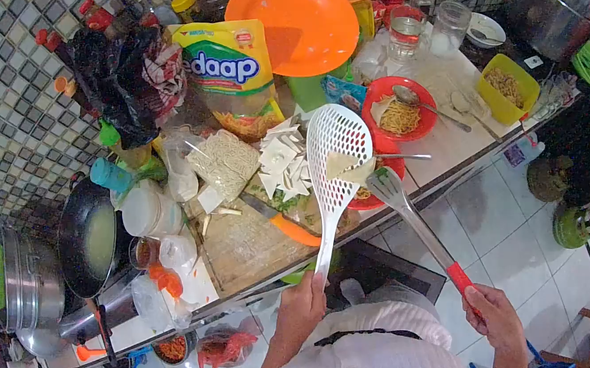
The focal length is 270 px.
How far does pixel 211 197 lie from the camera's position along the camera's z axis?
0.530 m

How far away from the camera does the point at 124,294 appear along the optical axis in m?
0.605

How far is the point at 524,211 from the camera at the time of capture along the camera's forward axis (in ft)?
3.800

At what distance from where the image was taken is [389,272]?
1.232 metres

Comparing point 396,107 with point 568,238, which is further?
point 568,238

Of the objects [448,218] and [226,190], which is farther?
[448,218]

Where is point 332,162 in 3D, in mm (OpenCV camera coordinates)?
(59, -35, 433)

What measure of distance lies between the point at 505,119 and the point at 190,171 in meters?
0.740

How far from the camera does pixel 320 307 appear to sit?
34.8 centimetres

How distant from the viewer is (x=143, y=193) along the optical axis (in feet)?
1.540

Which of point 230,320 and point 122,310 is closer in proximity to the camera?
point 122,310

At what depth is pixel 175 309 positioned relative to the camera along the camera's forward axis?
18.73 inches

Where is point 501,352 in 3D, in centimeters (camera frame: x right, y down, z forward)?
(25.8, 21.9, 22.5)

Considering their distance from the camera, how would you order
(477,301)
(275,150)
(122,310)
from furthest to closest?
(122,310) → (275,150) → (477,301)

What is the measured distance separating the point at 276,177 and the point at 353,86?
215 millimetres

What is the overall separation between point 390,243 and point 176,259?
1094 mm

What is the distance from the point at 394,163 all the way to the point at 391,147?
3.6 cm

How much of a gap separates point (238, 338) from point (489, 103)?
1416 millimetres

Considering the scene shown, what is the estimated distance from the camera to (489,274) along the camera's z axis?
114.4 cm

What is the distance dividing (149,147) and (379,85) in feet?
1.634

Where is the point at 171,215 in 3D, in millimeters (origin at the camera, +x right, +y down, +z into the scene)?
(-258, 60, 524)

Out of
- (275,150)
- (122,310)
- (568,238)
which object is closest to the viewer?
(275,150)

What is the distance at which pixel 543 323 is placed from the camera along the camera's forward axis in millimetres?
963
